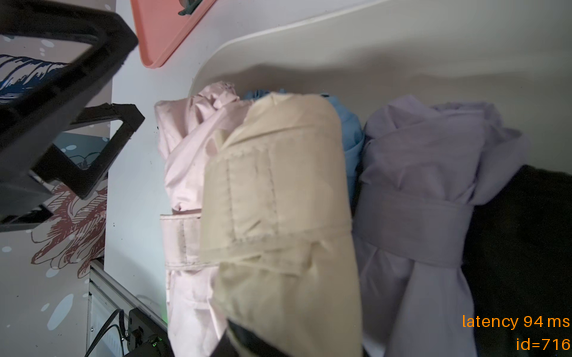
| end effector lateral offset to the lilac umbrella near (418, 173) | 6.3 centimeters to the right. |
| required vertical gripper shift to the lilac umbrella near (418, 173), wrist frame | 4.6 centimeters up. |
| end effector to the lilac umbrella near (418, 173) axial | 2.6 centimeters. |
